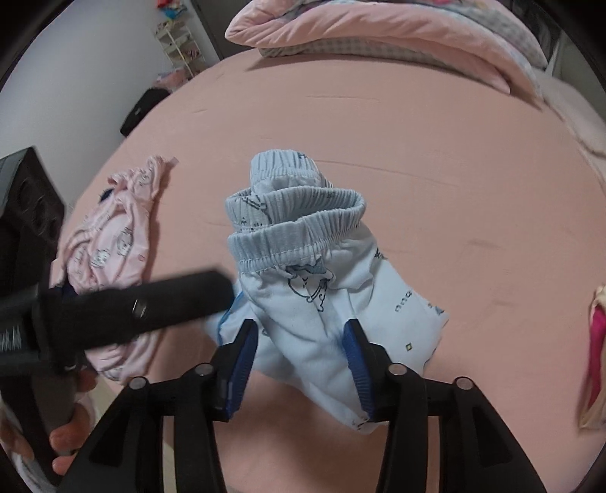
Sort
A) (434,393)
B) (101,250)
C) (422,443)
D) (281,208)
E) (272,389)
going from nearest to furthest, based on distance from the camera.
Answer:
(422,443), (434,393), (281,208), (272,389), (101,250)

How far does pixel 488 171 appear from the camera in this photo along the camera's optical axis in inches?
8.20

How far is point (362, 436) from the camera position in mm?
134

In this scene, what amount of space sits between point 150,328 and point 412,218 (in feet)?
0.726

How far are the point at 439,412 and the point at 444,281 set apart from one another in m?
0.137

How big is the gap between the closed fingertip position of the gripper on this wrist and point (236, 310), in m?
0.058

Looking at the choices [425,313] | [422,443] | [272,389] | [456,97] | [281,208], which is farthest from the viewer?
[456,97]

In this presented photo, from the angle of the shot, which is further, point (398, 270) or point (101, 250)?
point (101, 250)

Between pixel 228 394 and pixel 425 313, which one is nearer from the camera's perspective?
pixel 228 394

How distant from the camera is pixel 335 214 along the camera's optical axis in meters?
0.113

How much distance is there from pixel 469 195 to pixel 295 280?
8.76 inches

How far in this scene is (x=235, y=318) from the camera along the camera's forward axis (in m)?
0.160

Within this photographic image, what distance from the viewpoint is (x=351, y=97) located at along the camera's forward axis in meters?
0.341

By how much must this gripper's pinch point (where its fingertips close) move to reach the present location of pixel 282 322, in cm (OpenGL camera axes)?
(-1.1, 0.7, 1.6)

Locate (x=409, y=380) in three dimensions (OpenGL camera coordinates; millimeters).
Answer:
(38, -42, -68)

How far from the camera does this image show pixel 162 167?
1.111ft

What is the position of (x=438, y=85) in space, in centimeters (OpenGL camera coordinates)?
(29.2, 37.6, -32.4)

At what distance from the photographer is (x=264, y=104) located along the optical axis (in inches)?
15.64

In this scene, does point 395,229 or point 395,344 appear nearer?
point 395,344

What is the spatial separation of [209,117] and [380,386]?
1.925 feet

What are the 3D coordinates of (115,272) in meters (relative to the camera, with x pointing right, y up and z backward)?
(-0.233, -0.014, -0.224)

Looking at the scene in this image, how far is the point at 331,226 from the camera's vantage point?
114 mm

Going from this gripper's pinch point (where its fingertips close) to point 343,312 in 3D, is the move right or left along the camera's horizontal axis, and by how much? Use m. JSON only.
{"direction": "right", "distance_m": 0.021}

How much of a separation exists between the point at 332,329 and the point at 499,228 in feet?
0.684

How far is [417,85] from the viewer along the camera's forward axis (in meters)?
0.331

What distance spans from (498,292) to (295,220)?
189mm

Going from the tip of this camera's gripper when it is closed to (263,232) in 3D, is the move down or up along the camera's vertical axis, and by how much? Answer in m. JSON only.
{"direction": "up", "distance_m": 0.050}
